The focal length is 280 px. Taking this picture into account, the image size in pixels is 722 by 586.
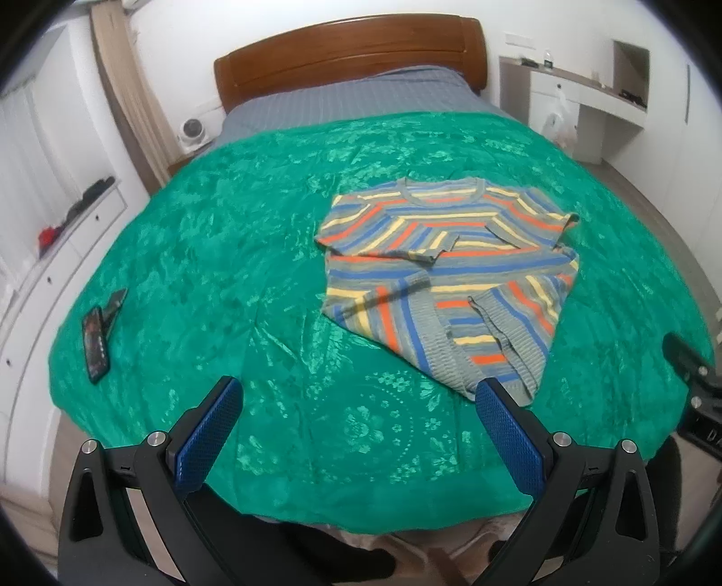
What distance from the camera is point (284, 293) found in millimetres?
377

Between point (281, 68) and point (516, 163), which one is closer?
point (516, 163)

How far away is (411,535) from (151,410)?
0.374 m

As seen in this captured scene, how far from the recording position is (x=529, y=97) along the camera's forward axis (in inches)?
44.23

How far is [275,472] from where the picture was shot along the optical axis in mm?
251

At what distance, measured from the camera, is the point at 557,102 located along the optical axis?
105.5 cm

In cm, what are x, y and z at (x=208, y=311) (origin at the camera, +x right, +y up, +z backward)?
(-22.6, -2.0, -38.0)

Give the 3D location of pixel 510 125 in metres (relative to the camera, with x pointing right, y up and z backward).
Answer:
(0.577, 0.655, -0.783)

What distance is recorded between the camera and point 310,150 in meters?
0.761

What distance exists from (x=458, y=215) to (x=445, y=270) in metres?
0.132

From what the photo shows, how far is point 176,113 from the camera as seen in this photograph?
1610 millimetres

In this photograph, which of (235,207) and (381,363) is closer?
(381,363)

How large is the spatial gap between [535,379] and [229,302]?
40.7cm

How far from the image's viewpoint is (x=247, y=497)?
0.790ft

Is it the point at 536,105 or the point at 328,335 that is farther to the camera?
the point at 536,105

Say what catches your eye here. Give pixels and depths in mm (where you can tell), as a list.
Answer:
- dark phone (96, 344)
- wooden headboard (352, 50)
- green bedspread (253, 253): 448 mm
- small striped sweater (447, 271): 355 mm

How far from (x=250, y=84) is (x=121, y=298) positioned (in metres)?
1.802

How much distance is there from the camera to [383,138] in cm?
74.4
